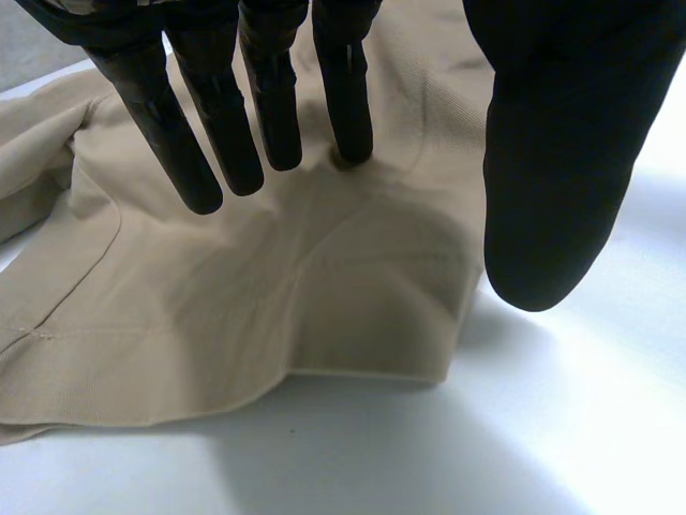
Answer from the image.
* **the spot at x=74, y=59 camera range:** 66.5cm
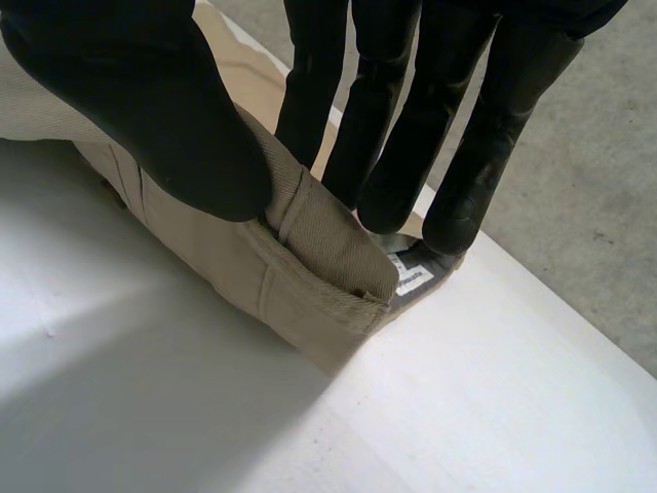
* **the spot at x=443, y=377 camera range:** 26.8cm
